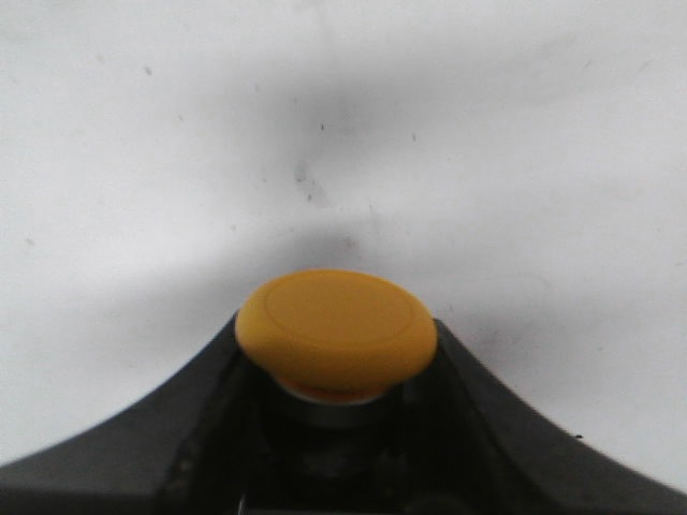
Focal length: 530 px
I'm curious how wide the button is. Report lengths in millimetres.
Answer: 38 mm.
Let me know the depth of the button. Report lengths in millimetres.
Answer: 96 mm.
